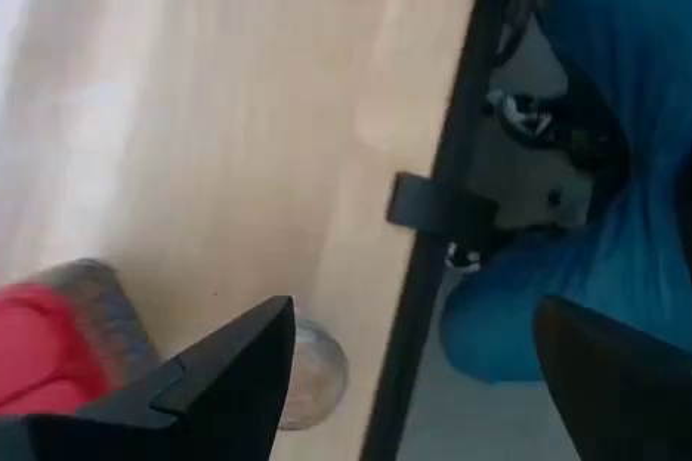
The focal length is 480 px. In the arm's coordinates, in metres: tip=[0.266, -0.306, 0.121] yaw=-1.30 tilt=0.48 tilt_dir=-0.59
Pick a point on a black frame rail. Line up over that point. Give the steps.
Black frame rail: at (426, 260)
Going straight down, the gripper lands at: (288, 267)
Error right in the picture ≈ 0.069 m
Error up in the picture ≈ 0.001 m
Picture right, in the arm's axes = (cos(yaw), sin(yaw)) = (cos(-1.30), sin(-1.30)) = (0.267, -0.964)
Picture up, in the arm's axes = (-sin(yaw), cos(yaw)) = (0.964, 0.267)
Move = error right × picture right + error up × picture up = 0.069 × (0.267, -0.964) + 0.001 × (0.964, 0.267) = (0.019, -0.066) m
New position = tip + move = (0.266, -0.306) + (0.019, -0.066) = (0.285, -0.372) m
Length of the move = √(0.019² + (-0.066)²) = 0.069 m
Lined up already (within 0.02 m)? 0.069 ≥ 0.02, so no
